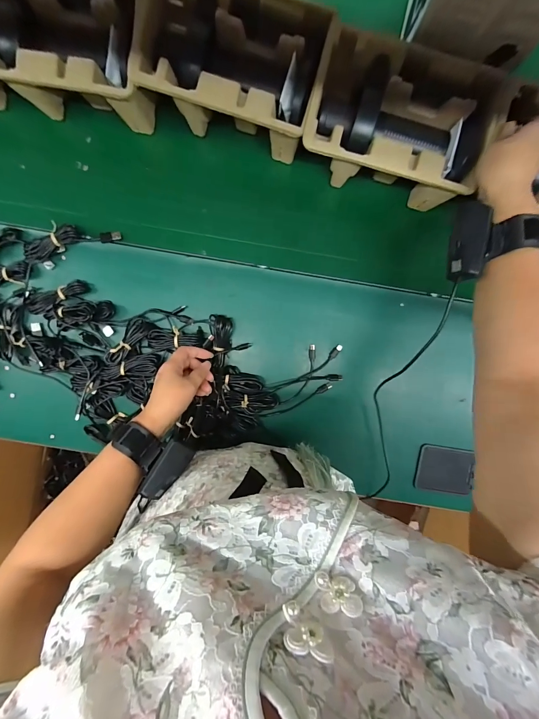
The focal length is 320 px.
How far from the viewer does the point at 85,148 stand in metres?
0.498

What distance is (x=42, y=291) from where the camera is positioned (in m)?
0.515

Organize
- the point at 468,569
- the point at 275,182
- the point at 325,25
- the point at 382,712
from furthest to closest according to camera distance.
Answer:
the point at 275,182 > the point at 325,25 > the point at 468,569 > the point at 382,712

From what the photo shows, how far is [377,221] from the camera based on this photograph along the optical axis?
0.573 m

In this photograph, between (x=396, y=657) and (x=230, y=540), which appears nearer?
(x=396, y=657)

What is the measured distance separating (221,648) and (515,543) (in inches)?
7.48

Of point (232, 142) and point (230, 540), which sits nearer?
point (230, 540)

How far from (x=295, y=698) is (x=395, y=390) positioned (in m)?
0.485

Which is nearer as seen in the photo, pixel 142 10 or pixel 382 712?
pixel 382 712

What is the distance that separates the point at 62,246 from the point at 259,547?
1.720 ft

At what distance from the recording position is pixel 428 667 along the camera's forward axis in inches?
6.09

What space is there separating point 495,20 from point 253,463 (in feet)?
1.938

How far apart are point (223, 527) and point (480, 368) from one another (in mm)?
278

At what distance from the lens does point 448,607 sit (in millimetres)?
159

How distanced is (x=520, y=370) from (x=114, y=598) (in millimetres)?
347

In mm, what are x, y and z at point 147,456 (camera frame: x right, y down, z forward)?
(-143, 114, 376)

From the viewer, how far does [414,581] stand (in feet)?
0.566

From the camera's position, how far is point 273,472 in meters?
0.382

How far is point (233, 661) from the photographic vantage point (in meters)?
0.147

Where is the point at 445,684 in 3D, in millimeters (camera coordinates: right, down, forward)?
(82, 151, 149)

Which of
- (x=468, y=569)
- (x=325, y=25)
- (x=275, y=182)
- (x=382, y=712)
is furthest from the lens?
(x=275, y=182)

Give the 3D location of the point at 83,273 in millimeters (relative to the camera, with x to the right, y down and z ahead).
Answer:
(-302, -139, 520)

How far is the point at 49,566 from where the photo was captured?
28.6 centimetres
